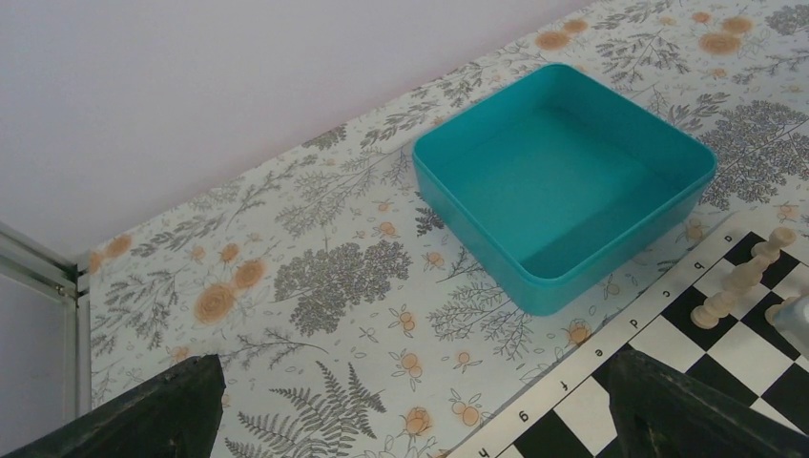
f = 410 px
<question>how far do the fingers have to go forward to get to the checkered board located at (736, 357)
No need to be exact. Tell me briefly.</question>
<answer>0.15 meters or so.</answer>
<question>How far off is the teal box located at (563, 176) from whoever took this picture? No need to be exact. Tell me briefly.</question>
<answer>0.39 meters.</answer>
<question>Looking at the image, is the teal box situated on the gripper's left or right? Tell me briefly.</question>
<answer>I'm going with right.</answer>
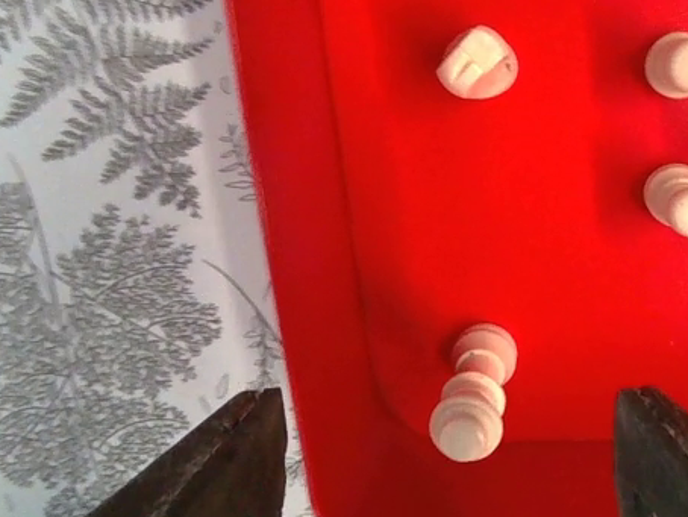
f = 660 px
<question>how far do the fingers have to go forward to get to the tray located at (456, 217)
No need to be exact. Tell me briefly.</question>
<answer>0.09 meters or so.</answer>
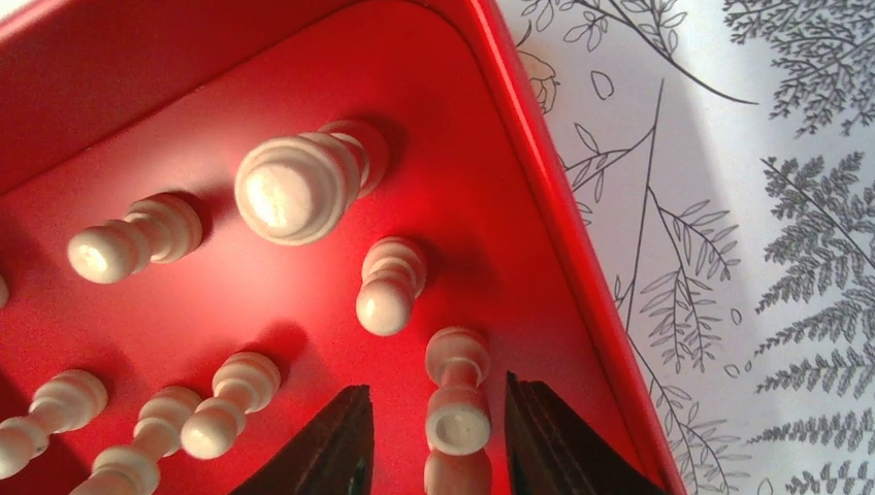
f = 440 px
<question>how far do the fingers have to go forward to get to the red tray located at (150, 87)
No need to be exact. Tell me briefly.</question>
<answer>0.02 meters or so.</answer>
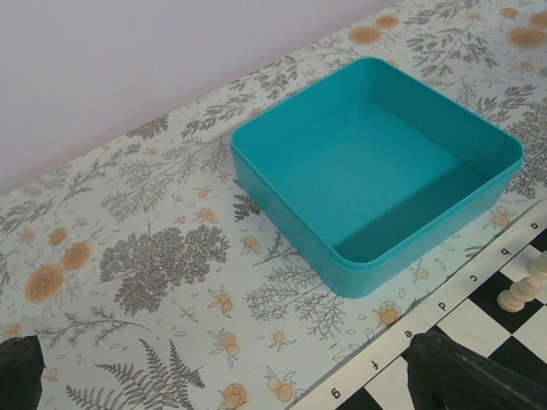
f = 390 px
<question>how far do the fingers have to go forward to get to the teal box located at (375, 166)
No need to be exact. Tell me briefly.</question>
<answer>0.31 meters or so.</answer>
